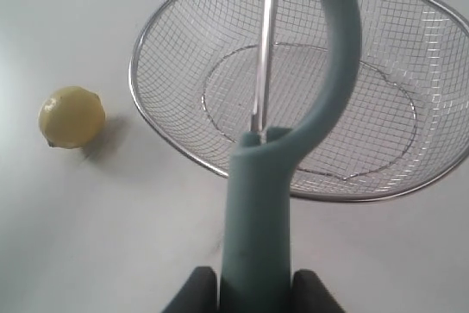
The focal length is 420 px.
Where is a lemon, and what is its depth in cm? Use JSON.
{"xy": [71, 116], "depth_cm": 40.7}
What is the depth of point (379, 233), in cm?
35.0
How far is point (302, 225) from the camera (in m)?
0.369
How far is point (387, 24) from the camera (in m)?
0.389
